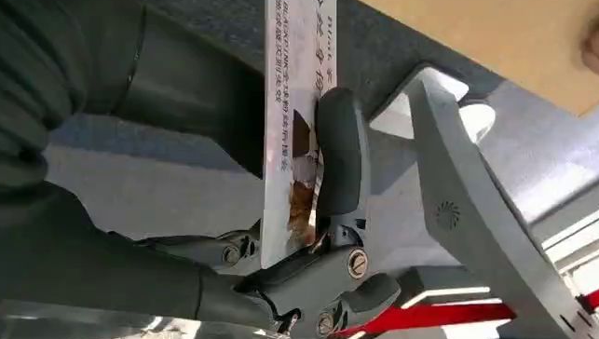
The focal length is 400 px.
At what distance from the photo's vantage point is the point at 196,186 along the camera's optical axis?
1.702 meters

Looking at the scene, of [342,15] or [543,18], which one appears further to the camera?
[342,15]

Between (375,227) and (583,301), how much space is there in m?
1.256

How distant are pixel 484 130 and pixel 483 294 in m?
2.093

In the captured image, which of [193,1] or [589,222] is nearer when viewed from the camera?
[193,1]

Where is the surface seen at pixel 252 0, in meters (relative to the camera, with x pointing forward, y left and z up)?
(1.083, 0.121, 0.444)

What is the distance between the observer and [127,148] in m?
1.427

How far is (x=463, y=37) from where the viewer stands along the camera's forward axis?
0.357 meters

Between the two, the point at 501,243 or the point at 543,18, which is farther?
the point at 501,243

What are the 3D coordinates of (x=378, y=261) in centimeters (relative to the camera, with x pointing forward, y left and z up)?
(282.5, -56.6, -65.5)

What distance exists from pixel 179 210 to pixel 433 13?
1639mm

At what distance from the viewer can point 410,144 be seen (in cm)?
178.5

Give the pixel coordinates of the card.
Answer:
(294, 97)

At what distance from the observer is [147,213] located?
1.761 metres

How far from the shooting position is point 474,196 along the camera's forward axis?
46.97 inches

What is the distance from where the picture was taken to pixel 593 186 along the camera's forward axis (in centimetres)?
285.0

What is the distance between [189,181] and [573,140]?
207.2 centimetres

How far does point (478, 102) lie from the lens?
1.656 metres
